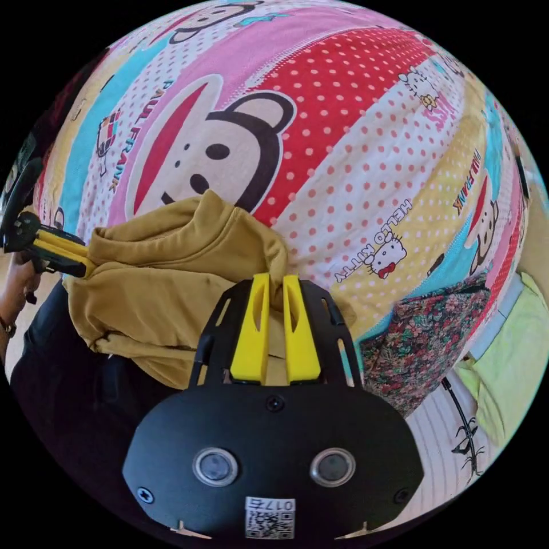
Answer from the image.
Query: 0.1 m: is the spot at (253, 392) farther than that from the camera? Answer yes or no.
Result: no
